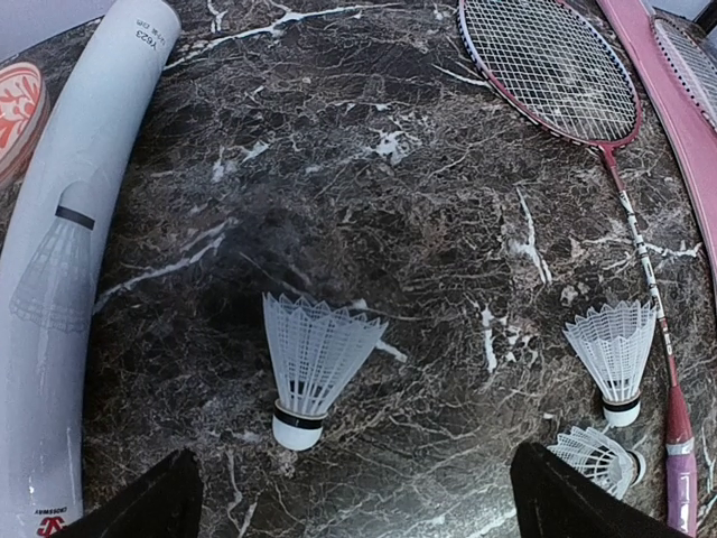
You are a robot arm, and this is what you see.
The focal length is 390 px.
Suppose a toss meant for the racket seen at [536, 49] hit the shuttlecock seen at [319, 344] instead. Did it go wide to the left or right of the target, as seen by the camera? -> left
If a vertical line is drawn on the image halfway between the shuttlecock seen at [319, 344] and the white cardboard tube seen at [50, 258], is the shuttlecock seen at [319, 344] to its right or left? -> right
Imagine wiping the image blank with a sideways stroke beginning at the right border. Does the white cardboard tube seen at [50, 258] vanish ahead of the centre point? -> no
